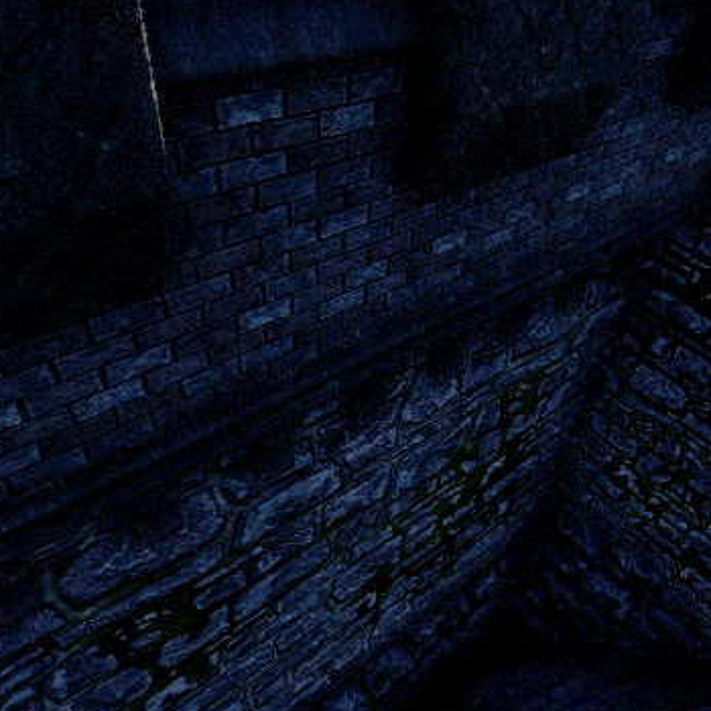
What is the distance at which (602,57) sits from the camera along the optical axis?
363 centimetres

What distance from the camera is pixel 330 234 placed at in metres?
3.86

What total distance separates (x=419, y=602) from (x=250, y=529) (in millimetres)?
5513

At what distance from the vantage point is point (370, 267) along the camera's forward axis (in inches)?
167

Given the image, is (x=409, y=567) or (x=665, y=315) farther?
(x=409, y=567)

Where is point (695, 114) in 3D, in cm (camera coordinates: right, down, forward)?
(321, -225, 586)

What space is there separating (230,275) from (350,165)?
893mm

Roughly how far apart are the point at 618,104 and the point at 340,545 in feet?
17.5

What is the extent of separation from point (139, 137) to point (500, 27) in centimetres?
176

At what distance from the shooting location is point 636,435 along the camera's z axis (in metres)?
9.46

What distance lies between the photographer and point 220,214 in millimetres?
3329

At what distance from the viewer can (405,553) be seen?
889cm

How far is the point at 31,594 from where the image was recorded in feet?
14.8

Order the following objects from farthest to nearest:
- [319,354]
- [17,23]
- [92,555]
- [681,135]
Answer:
1. [681,135]
2. [92,555]
3. [319,354]
4. [17,23]

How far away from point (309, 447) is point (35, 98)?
166 inches

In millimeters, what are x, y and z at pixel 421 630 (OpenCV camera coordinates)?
(1200, 4809, 11062)

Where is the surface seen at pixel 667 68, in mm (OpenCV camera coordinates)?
(2540, -2315, 5101)

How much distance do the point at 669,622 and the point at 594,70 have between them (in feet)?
31.9

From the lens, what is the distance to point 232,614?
6.77m

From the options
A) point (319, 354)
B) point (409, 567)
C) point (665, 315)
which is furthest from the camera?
point (409, 567)

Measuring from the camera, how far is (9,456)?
338 centimetres

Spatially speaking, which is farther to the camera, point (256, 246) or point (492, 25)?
point (256, 246)

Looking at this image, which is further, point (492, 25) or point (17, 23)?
point (492, 25)
